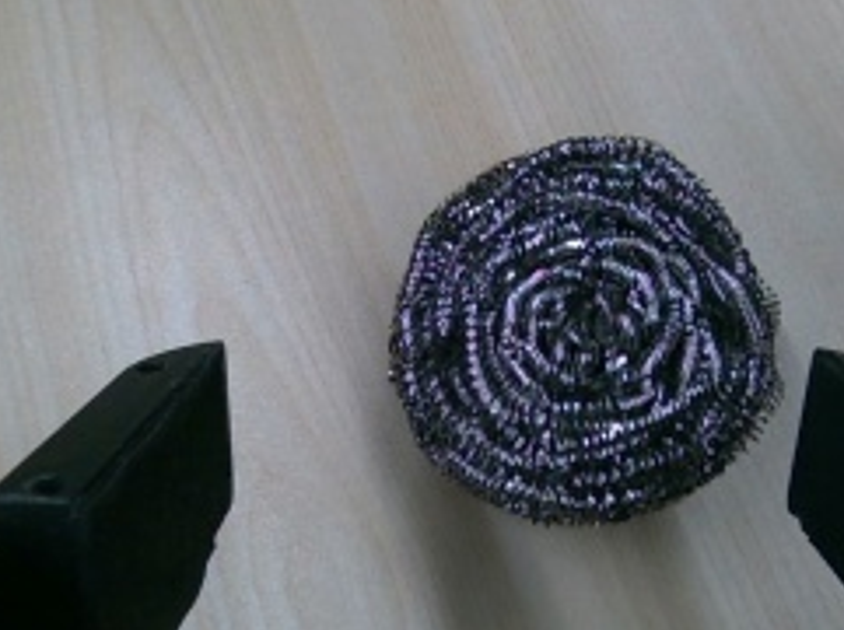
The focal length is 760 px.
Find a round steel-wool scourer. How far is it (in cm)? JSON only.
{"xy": [583, 372], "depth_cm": 10.5}
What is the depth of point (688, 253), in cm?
10.8
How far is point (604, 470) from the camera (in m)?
0.10
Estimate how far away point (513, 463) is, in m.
0.11
